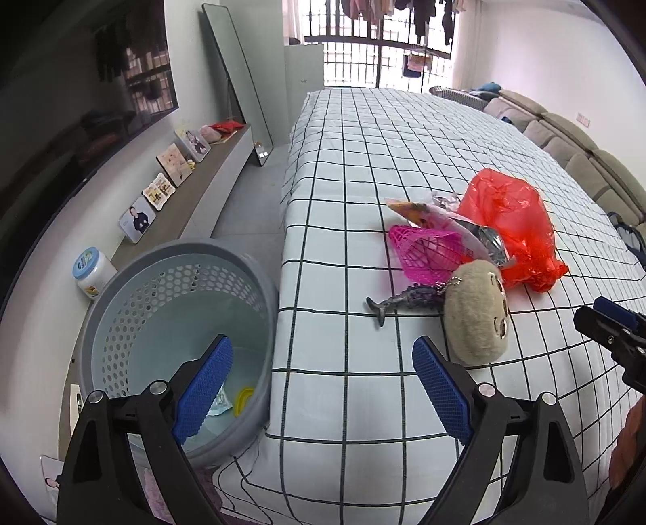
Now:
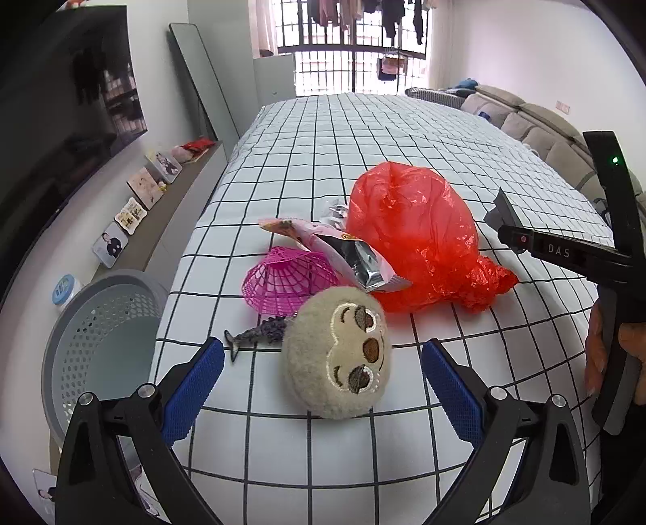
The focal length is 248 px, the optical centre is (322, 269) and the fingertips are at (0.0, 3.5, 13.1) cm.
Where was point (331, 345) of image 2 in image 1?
[492, 301]
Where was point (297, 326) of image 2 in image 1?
[468, 286]
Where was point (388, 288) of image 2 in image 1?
[505, 265]
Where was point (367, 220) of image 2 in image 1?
[485, 213]
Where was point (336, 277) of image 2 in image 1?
[460, 254]
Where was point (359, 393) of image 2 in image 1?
[503, 339]
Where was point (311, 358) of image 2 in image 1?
[484, 309]
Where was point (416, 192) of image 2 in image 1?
[522, 197]
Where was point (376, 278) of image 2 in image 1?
[496, 257]
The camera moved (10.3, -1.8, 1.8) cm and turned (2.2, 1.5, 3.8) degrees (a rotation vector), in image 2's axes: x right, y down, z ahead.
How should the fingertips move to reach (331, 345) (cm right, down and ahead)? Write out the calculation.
Match in image 1: (492, 301)
Lens distortion: too large to triangulate
Depth by eye ≈ 11.5 cm
Right of the camera ≈ 0.4 cm
Down from the camera ≈ 3.7 cm
Offset = (right, down, depth) - fingertips = (0.4, 3.7, 11.5) - (0.0, 3.5, 13.1) = (0.4, 0.2, -1.6) cm
If I closed now, would that point be between the fingertips? yes
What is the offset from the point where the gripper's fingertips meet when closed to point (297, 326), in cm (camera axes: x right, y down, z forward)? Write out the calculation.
Match in image 1: (468, 286)
Lens distortion: too large to triangulate
Depth by eye ≈ 12.2 cm
Right of the camera = (x - centre x) * depth / focal length = (297 - 322) * 12.2 / 248 = -1.2 cm
Down from the camera = (y - centre y) * depth / focal length = (326 - 269) * 12.2 / 248 = 2.8 cm
Offset = (right, down, depth) - fingertips = (-1.2, 2.8, 12.2) - (0.0, 3.5, 13.1) = (-1.2, -0.7, -0.9) cm
If I closed now, would that point be between the fingertips? yes
